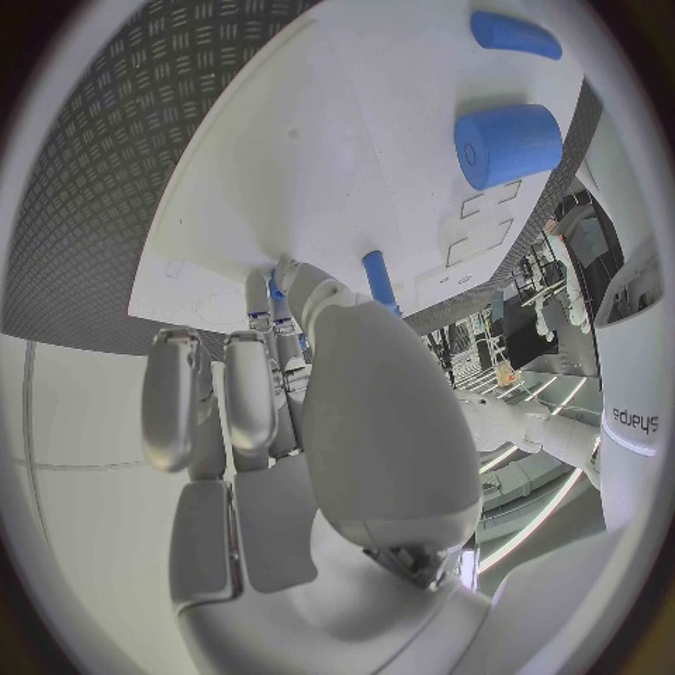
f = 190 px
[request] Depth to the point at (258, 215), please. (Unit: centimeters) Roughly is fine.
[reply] About 10 centimeters
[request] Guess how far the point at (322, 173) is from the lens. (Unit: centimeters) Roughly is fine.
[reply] About 9 centimeters
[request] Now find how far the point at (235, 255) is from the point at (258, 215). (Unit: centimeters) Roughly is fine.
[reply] About 3 centimeters
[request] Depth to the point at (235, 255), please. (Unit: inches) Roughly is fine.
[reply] About 5 inches
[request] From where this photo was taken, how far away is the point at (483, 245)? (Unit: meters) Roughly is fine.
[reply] About 0.14 meters
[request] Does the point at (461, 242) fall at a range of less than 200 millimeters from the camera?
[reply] Yes
